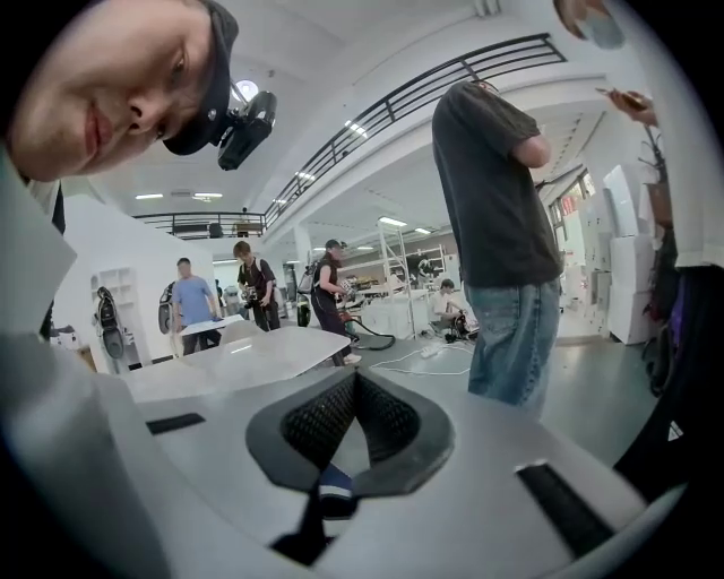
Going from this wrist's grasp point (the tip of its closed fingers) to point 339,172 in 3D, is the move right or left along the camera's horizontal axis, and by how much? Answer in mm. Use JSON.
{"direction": "left", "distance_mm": 316}

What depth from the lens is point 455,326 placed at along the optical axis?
241.5 cm

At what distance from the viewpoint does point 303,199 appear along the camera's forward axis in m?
3.013

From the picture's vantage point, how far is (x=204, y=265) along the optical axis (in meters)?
2.730

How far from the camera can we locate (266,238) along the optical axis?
15.155 ft

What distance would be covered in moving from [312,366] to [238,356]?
16.92 inches

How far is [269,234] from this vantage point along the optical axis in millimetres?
4410

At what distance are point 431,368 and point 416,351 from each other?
1.310 feet

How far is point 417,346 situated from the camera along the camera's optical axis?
1.945 metres

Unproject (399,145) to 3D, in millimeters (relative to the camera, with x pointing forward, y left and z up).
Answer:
(1714, -474, 1718)

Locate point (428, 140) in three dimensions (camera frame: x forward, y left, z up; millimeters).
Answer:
(1499, -752, 1627)

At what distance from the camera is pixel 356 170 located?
2189 mm

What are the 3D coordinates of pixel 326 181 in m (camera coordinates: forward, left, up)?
(2.528, 0.574, 1.716)

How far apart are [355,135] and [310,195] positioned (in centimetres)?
135.5

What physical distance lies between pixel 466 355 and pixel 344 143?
374.7cm

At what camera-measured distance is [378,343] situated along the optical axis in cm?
226.1

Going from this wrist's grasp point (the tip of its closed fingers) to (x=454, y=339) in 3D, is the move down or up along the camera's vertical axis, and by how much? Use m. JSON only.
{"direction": "down", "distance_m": 0.762}

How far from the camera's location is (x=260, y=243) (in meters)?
4.832

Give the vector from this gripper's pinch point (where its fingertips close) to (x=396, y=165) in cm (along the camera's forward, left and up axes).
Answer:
(181.7, -46.5, 161.0)

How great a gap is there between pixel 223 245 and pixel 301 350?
5.087m

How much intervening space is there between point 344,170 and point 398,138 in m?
0.920
